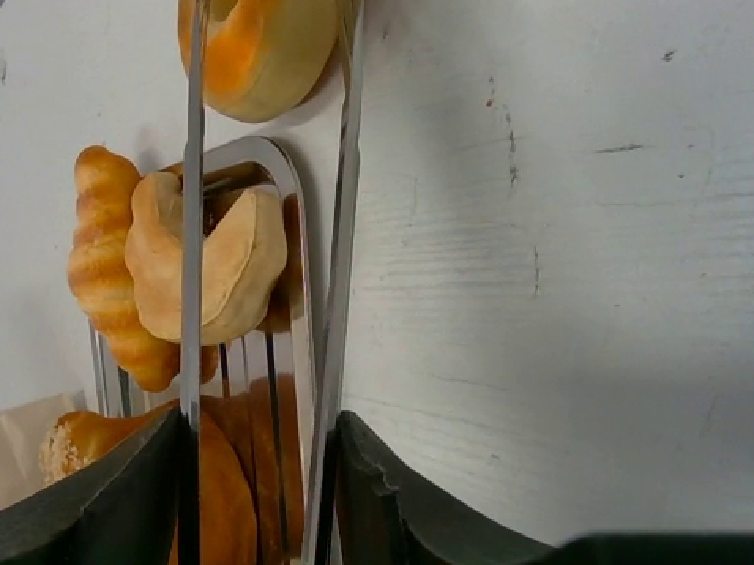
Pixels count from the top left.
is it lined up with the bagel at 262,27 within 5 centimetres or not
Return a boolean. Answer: True
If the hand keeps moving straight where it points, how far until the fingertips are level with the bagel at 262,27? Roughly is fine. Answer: Still 13 centimetres.
